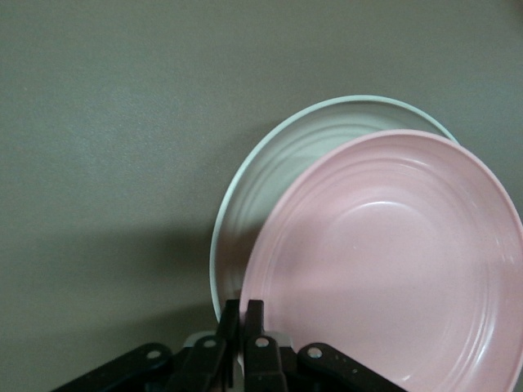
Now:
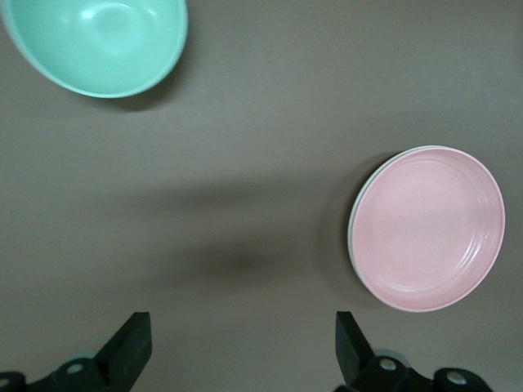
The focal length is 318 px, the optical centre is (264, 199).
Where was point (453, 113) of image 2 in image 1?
[401, 60]
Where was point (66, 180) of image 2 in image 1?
out of view
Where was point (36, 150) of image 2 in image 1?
out of view
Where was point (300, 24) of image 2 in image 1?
out of view
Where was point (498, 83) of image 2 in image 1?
[468, 22]
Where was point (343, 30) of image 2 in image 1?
out of view
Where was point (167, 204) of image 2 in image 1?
out of view
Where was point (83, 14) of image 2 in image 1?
out of view
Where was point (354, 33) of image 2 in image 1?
out of view
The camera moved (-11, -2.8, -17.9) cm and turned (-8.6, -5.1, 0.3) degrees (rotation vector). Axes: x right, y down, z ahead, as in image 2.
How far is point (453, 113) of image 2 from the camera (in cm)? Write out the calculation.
Same point in image 1: (401, 60)
Lens distortion: small
Corrected for the turn = (401, 60) rotated by (8.6, 5.1, -0.3) degrees = (449, -11)
Disparity in y = -11 - 113 = -124 px
Pixels from centre = -11 - 199 = -210 px
Depth = (focal length × move down - pixels from centre × move ahead) / disparity = (318 × (-2.8) - (-210) × (-17.9)) / (-124) = (-890.4 - 3759) / (-124) = -4649.4 / (-124) = 37.5 cm
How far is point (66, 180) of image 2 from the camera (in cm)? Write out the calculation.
Same point in image 1: out of view, so can't triangulate
Depth ≈ 32.0 cm
